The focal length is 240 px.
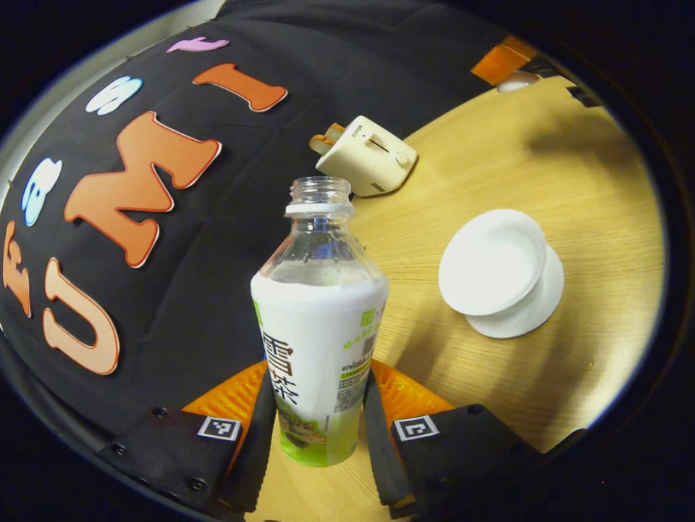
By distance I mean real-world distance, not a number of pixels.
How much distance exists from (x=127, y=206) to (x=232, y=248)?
29.4 cm

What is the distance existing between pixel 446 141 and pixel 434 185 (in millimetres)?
171

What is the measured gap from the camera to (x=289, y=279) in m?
0.078

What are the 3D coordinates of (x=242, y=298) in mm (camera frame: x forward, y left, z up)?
(476, 235, -96)

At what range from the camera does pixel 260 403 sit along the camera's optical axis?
0.266 ft

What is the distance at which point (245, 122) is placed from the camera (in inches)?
17.18

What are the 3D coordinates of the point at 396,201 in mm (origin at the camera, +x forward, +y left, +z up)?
(430, -97, 129)

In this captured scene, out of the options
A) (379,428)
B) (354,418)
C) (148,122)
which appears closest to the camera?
(379,428)

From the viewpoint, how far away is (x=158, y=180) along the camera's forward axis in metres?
0.364

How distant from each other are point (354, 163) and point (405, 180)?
11.6 cm

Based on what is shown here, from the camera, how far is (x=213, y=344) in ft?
1.437

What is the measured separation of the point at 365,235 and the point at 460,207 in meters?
0.222

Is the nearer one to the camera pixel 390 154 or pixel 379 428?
pixel 379 428

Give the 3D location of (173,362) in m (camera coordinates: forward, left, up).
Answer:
(0.383, 0.403, -0.279)

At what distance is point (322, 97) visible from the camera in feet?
1.554

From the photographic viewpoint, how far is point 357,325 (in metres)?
0.080

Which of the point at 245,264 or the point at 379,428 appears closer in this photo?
the point at 379,428

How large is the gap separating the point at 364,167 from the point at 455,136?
0.219 meters

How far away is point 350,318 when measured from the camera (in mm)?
77

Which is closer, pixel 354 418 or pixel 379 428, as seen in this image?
pixel 379 428

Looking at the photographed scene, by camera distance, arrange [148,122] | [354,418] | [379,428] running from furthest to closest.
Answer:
[148,122], [354,418], [379,428]

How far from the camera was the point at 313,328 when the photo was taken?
75 millimetres
